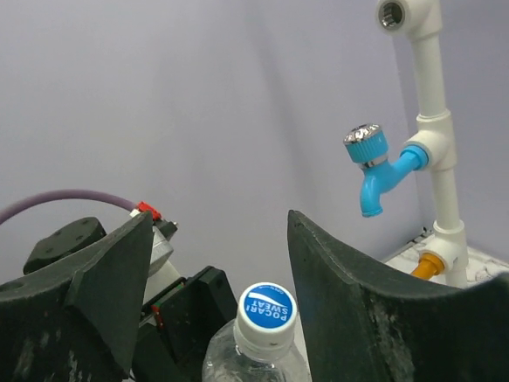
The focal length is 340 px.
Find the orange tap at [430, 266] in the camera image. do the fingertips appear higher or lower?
In the camera image, the fingertips appear higher than the orange tap at [430, 266].
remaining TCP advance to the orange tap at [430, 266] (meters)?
Around 0.099 m to go.
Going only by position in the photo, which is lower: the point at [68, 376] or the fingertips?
The point at [68, 376] is lower in the photo.
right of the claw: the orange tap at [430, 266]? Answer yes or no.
yes
